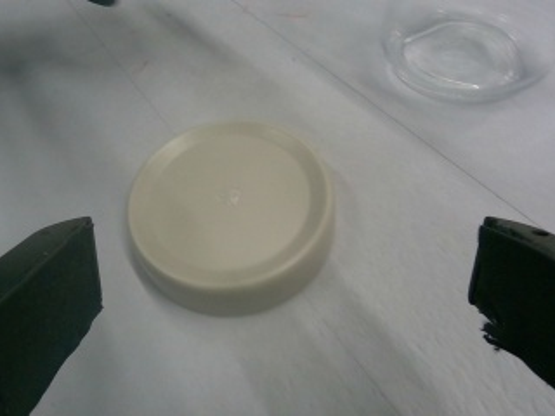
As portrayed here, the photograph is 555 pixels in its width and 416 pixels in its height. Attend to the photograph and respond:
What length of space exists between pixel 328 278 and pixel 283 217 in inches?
1.20

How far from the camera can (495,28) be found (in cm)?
22.9

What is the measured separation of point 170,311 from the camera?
0.467 ft

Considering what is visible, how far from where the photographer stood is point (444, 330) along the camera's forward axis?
5.39 inches

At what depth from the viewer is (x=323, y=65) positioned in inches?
8.58

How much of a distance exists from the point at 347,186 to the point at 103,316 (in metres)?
0.12

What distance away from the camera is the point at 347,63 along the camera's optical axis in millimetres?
218

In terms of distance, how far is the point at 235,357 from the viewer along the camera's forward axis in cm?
13.3

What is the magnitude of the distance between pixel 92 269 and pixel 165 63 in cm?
17.9

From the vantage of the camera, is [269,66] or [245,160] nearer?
[245,160]

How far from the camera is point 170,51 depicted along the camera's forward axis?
0.23m

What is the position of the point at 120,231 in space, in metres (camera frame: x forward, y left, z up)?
(0.161, 0.069, -0.010)

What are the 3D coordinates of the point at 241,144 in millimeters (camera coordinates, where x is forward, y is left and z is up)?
(161, 15, 27)

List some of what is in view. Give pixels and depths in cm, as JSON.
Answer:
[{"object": "lid", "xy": [229, 212], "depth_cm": 14.2}]

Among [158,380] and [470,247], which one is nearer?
[158,380]

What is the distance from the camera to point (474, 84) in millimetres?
204
